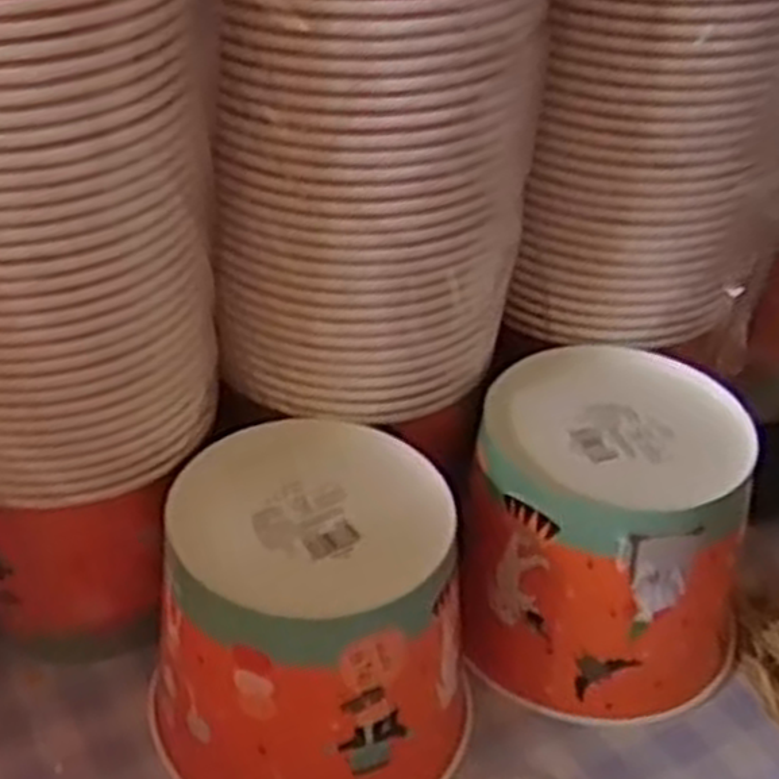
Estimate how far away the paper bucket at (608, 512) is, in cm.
55.3
